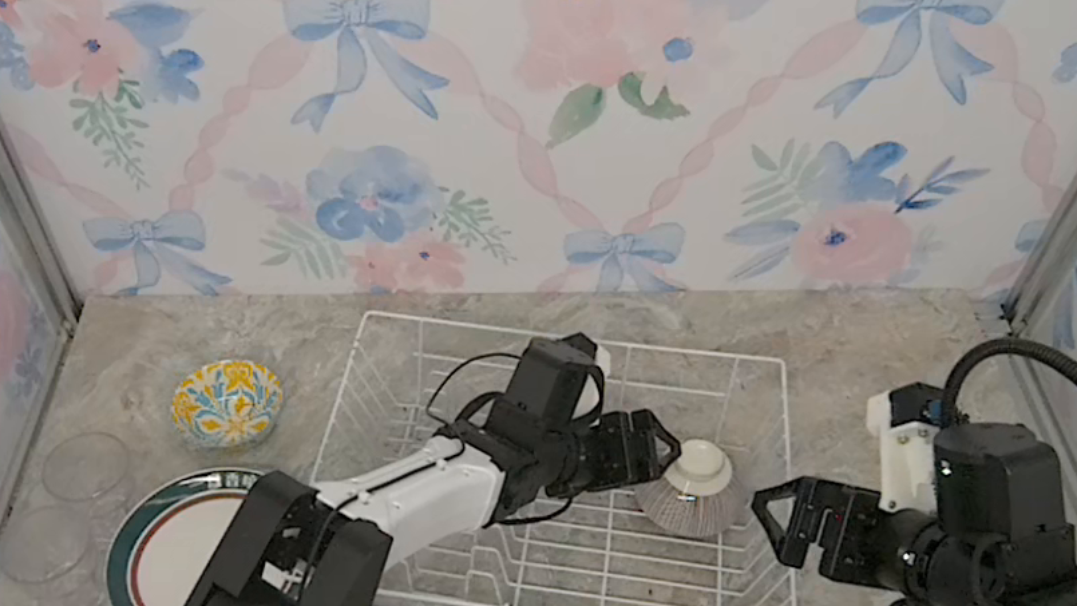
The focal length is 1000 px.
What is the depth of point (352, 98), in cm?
104.6
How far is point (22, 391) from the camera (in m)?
1.176
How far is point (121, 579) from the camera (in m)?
0.944
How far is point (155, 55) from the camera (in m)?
1.002
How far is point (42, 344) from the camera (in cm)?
122.5
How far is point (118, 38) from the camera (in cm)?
99.6
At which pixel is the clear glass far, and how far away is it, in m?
(83, 468), 1.063 m
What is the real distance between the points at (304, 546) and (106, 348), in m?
0.690
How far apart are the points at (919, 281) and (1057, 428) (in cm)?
23.4
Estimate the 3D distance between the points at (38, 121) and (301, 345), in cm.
36.7
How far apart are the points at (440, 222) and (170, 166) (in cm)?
30.8
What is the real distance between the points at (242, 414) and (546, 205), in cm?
41.7
